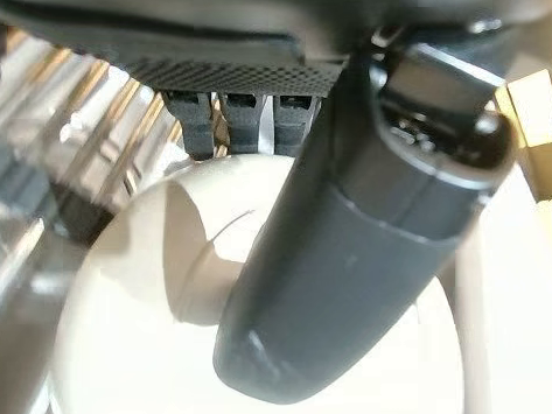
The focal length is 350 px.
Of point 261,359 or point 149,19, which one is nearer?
point 149,19

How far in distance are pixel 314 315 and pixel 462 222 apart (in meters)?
0.03

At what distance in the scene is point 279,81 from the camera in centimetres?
6.8

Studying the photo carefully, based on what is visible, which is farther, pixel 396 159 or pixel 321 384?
pixel 321 384

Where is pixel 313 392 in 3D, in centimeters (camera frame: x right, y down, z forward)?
(0.8, 3.9, 7.4)

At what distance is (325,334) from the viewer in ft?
0.20

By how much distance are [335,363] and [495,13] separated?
0.198ft

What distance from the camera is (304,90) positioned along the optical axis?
73 millimetres

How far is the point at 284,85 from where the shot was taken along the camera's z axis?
0.230 feet

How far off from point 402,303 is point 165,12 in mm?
55

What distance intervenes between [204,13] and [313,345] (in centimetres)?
5.6

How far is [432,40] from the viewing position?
1.77 inches

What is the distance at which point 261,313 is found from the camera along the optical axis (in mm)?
66

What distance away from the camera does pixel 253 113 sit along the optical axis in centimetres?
12.4

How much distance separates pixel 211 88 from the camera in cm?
7.6

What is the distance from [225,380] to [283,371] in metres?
0.02

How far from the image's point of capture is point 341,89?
52 mm

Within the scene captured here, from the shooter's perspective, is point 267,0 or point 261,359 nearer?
point 267,0

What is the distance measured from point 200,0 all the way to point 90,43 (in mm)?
23

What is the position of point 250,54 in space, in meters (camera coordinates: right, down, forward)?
(-0.004, -0.024, 0.056)

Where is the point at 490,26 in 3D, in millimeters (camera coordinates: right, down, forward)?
(27, -23, 44)
